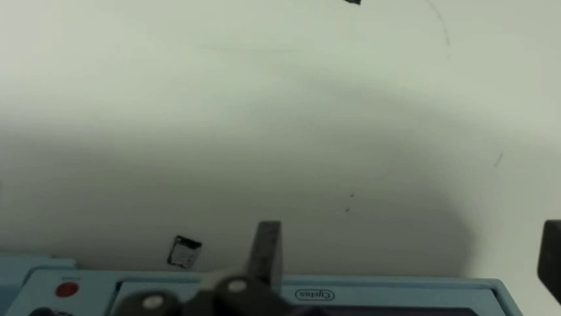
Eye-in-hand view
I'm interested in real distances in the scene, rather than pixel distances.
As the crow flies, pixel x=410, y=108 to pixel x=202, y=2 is 0.137 metres.
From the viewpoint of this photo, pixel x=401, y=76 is 0.287 metres away.
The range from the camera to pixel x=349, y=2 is 0.272 metres.
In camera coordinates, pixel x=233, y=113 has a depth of 0.297 metres.
